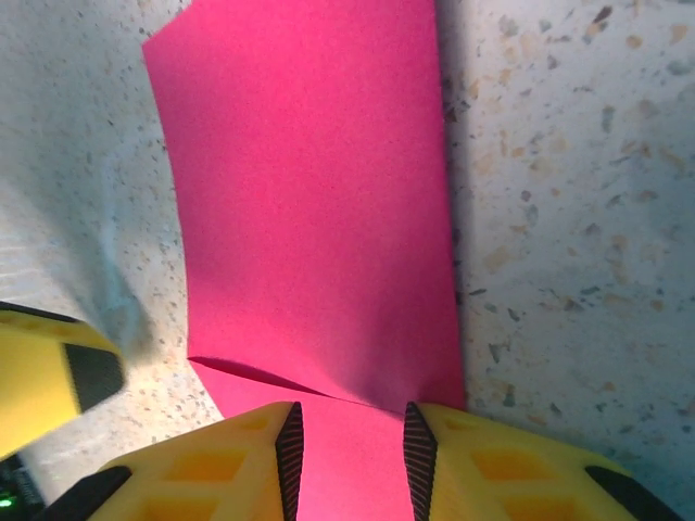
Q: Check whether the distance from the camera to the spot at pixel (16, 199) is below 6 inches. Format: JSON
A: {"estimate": false}
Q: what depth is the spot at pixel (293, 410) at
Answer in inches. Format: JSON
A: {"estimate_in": 3}
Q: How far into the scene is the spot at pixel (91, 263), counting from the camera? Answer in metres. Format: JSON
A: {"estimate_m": 0.20}
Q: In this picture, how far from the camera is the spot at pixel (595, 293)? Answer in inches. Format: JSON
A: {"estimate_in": 3}
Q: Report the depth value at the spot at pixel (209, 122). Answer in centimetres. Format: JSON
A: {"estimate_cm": 12}
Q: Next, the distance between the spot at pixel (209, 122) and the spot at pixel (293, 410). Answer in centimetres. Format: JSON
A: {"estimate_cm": 8}
